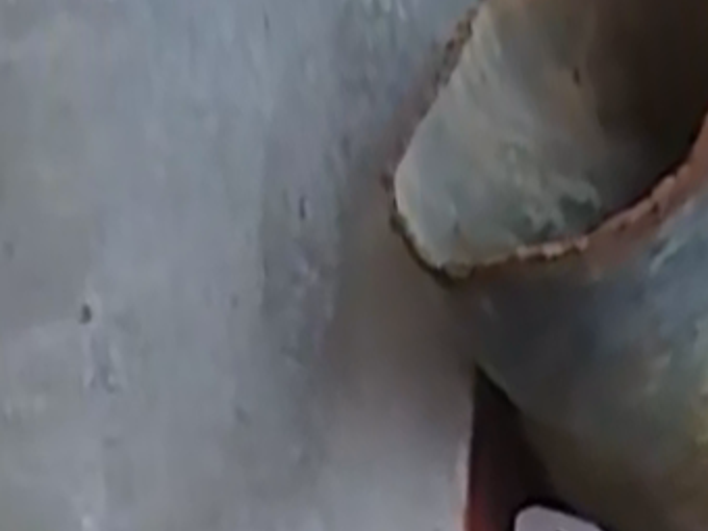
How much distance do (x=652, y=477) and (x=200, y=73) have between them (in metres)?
0.190

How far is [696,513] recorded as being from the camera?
52.4 centimetres

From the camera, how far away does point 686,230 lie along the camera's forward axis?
1.342ft

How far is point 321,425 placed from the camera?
56.0 cm

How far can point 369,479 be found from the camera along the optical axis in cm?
56.4

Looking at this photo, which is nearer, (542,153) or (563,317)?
(563,317)

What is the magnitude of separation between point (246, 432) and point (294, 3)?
146mm

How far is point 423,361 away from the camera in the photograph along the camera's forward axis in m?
0.556

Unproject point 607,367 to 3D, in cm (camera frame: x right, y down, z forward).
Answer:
(6.9, 2.8, 44.1)

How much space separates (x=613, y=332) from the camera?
16.84 inches

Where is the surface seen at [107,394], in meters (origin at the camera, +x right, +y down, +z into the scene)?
(-0.090, 0.047, 0.589)

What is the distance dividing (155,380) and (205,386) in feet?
0.081

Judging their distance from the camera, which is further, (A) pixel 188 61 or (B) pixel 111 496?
(B) pixel 111 496

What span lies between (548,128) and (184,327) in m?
0.143

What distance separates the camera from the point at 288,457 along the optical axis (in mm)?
560

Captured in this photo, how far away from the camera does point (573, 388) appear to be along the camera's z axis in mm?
447

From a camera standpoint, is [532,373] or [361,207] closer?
[532,373]

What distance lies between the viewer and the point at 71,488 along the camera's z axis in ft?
1.943

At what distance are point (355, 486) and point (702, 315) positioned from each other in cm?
17.0

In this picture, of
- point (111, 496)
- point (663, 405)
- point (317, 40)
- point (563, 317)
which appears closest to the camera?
point (563, 317)

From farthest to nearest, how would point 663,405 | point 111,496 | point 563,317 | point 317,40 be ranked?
point 111,496 → point 317,40 → point 663,405 → point 563,317

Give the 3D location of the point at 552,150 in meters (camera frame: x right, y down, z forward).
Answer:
(0.060, -0.035, 0.488)
